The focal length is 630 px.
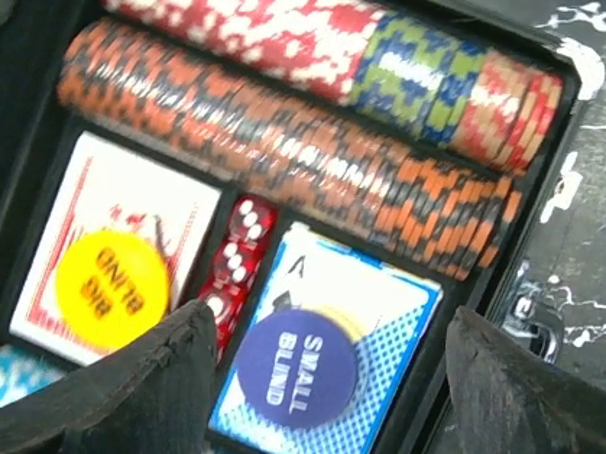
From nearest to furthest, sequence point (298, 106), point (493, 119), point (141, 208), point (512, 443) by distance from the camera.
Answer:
point (512, 443), point (493, 119), point (298, 106), point (141, 208)

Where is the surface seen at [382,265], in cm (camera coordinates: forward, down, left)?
(24.3, 1.5, -3.1)

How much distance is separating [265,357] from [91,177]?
10.5 cm

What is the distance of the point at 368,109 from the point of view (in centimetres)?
23.4

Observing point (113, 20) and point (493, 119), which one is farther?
point (113, 20)

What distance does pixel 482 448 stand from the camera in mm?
108

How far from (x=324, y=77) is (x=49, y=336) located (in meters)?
0.159

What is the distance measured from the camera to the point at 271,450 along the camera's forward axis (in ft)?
0.831

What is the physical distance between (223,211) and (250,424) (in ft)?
0.286

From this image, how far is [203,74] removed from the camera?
0.788 ft

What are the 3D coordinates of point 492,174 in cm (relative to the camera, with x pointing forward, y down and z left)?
(23.6, -2.0, -7.3)

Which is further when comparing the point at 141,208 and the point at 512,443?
the point at 141,208

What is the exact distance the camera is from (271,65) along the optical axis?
23.9 cm

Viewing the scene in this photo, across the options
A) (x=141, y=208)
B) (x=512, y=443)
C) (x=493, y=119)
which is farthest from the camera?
(x=141, y=208)

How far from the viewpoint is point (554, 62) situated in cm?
22.8

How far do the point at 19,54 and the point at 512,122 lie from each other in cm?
19.1

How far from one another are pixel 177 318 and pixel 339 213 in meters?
0.115

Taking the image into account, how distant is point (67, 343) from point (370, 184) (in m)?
0.147

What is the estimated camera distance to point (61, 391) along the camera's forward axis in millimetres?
91

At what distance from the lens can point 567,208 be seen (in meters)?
0.257

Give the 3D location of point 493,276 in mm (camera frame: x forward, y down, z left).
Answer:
(236, 19, -73)

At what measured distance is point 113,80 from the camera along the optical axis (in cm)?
24.1

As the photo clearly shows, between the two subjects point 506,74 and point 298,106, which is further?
point 298,106
